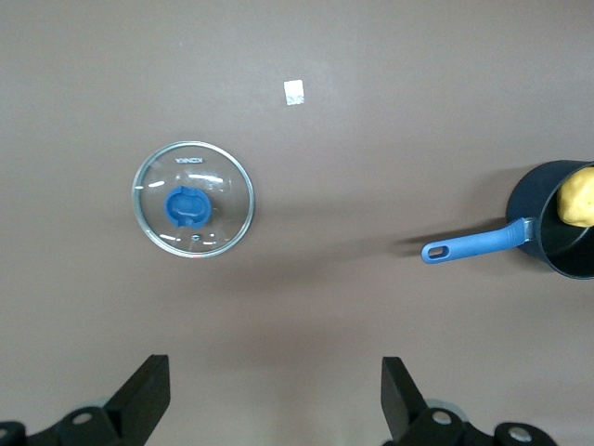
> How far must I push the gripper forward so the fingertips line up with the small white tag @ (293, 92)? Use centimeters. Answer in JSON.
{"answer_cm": 35.2}
